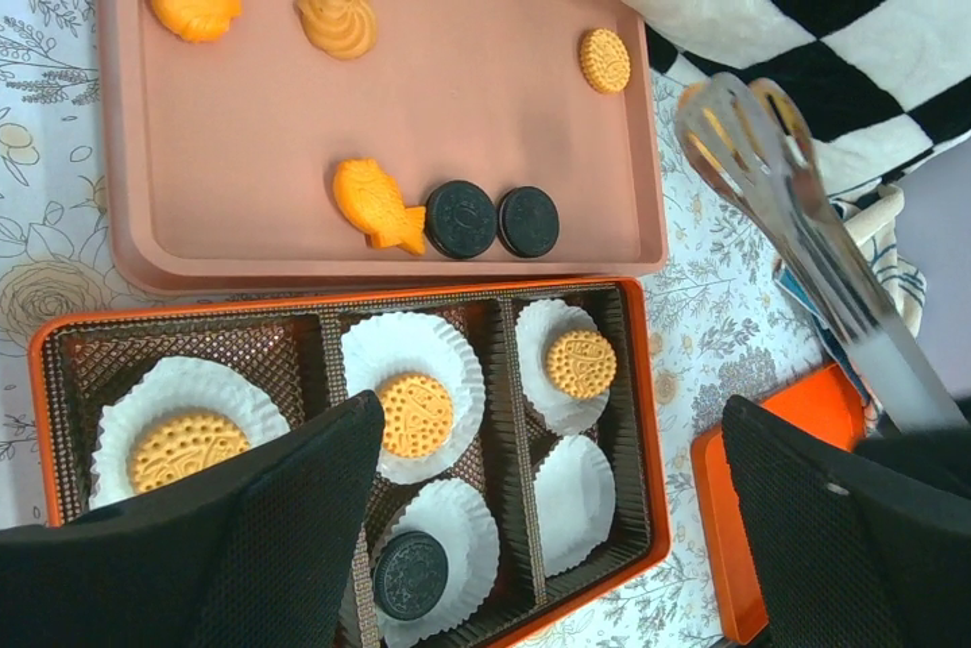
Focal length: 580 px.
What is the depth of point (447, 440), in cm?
35.1
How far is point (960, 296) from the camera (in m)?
0.684
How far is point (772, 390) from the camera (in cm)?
61.5
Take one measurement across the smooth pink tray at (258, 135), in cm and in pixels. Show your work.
Actual span ~ 34.7 cm
Opposite edges: (104, 145), (655, 134)
Span in pixels = sqrt((655 - 104)**2 + (145 - 134)**2) = 551 px
